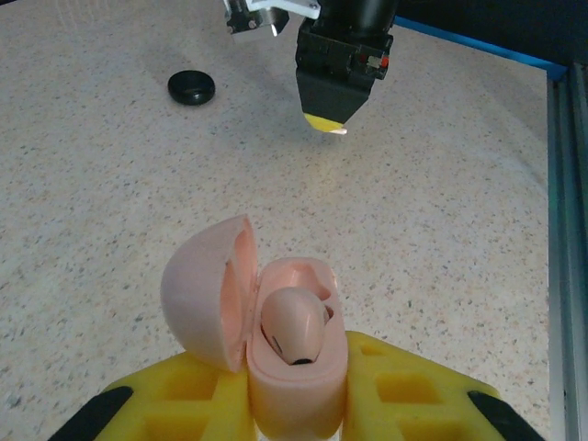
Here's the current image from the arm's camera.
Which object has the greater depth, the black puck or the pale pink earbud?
the black puck
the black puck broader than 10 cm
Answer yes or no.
no
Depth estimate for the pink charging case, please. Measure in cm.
6.4 cm
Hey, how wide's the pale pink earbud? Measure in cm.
1.3 cm
